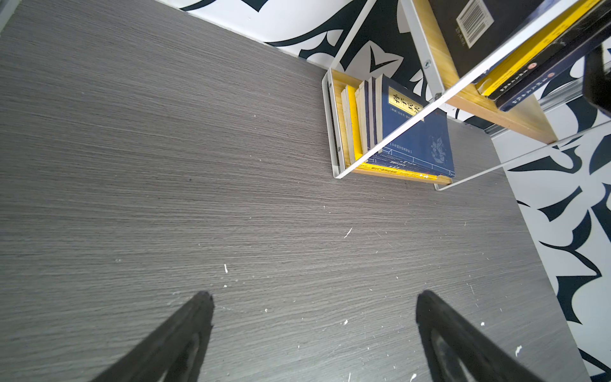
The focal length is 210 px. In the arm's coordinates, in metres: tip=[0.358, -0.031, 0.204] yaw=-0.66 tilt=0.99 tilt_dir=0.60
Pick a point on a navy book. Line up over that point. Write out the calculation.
Navy book: pixel (421, 146)
Where the gripper would land: (241, 299)
Gap right in the image ~ 0.259 m
Gap up in the image ~ 0.220 m
Image right, in the arm's axes = (cos(yaw), sin(yaw)) = (cos(-0.66), sin(-0.66)) = (0.790, -0.613)
Image up, in the arm's axes = (-sin(yaw), cos(yaw)) = (0.613, 0.790)
Move = gap right * image right + gap up * image up = 0.259 * (0.790, -0.613) + 0.220 * (0.613, 0.790) = (0.339, 0.015) m
Target = tip + move = (0.358, -0.031) + (0.339, 0.015) = (0.697, -0.016) m
Distance to move = sqrt(0.339**2 + 0.015**2) = 0.339 m
Lined up already (within 0.02 m)? 0.339 >= 0.02, so no
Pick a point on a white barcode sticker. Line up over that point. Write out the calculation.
White barcode sticker: pixel (474, 20)
Where the gripper would land: (241, 299)
Gap right in the image ~ 0.152 m
Gap up in the image ~ 0.230 m
Image right, in the arm's axes = (cos(yaw), sin(yaw)) = (cos(-0.66), sin(-0.66)) = (0.790, -0.613)
Image up, in the arm's axes = (-sin(yaw), cos(yaw)) = (0.613, 0.790)
Move = gap right * image right + gap up * image up = 0.152 * (0.790, -0.613) + 0.230 * (0.613, 0.790) = (0.261, 0.089) m
Target = tip + move = (0.358, -0.031) + (0.261, 0.089) = (0.619, 0.058) m
Distance to move = sqrt(0.261**2 + 0.089**2) = 0.276 m
Lined up already (within 0.02 m)? 0.276 >= 0.02, so no
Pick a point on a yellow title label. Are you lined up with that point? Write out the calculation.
Yellow title label: pixel (397, 100)
Where the gripper would land: (241, 299)
Gap right in the image ~ 0.205 m
Gap up in the image ~ 0.284 m
Image right, in the arm's axes = (cos(yaw), sin(yaw)) = (cos(-0.66), sin(-0.66)) = (0.790, -0.613)
Image up, in the arm's axes = (-sin(yaw), cos(yaw)) = (0.613, 0.790)
Move = gap right * image right + gap up * image up = 0.205 * (0.790, -0.613) + 0.284 * (0.613, 0.790) = (0.336, 0.099) m
Target = tip + move = (0.358, -0.031) + (0.336, 0.099) = (0.694, 0.068) m
Distance to move = sqrt(0.336**2 + 0.099**2) = 0.350 m
Lined up (within 0.02 m)? 0.350 >= 0.02, so no
